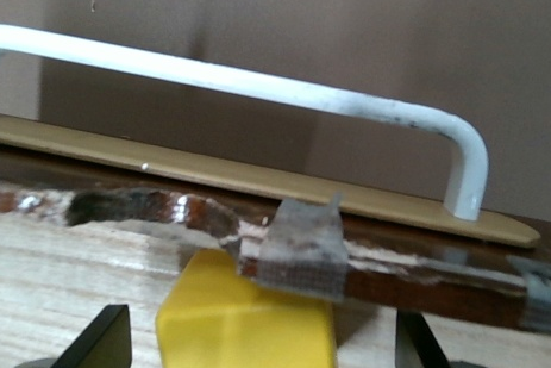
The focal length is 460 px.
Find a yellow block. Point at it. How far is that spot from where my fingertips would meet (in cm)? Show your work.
Where the fingertips would meet: at (267, 319), depth ≈ 16.4 cm
Yellow block: at (245, 349), depth ≈ 13.0 cm
Forward = object depth - fingertip depth = 13.0 - 16.4 = -3.4 cm
Right of the fingertips ≈ -0.4 cm
Down from the fingertips ≈ -0.4 cm
Total distance = √(forward² + right² + down²) = √((-3.4)² + (-0.4)² + (-0.4)²) = 3.4 cm
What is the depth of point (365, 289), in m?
0.105
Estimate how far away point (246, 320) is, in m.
0.128
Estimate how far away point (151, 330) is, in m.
0.188
